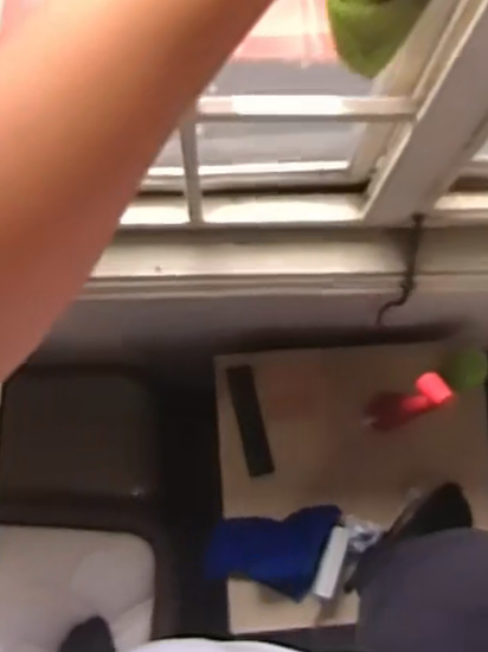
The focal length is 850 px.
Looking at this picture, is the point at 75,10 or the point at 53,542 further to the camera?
the point at 53,542

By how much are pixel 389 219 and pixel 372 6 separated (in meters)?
0.49

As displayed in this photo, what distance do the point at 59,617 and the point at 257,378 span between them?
1.584 ft

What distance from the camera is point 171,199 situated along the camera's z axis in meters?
0.87

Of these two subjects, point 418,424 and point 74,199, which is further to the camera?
point 418,424

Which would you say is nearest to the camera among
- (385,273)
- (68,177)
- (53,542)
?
(68,177)

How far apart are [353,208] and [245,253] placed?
124 millimetres

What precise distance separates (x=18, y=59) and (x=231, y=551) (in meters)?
1.04

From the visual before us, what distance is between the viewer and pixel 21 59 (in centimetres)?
27.8

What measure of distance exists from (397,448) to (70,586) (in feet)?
1.85

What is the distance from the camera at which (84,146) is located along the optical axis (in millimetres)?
276

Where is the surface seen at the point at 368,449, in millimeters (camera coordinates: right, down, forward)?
(183, 181, 1231)

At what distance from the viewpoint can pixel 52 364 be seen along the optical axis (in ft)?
4.60

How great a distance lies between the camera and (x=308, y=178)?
0.88m

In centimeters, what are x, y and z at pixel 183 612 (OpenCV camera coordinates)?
(-10.1, 46.7, 136.5)

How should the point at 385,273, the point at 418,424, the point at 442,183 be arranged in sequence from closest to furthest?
the point at 442,183, the point at 385,273, the point at 418,424

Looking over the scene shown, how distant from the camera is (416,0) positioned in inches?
15.86

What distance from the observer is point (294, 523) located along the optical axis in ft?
4.00

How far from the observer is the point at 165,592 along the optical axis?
131.1 cm

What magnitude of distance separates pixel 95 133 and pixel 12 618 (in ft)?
3.80

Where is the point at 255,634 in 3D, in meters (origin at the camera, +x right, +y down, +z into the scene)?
(0.016, 0.452, 1.216)

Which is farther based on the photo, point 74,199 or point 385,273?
point 385,273

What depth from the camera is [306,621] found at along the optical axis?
121.9 centimetres
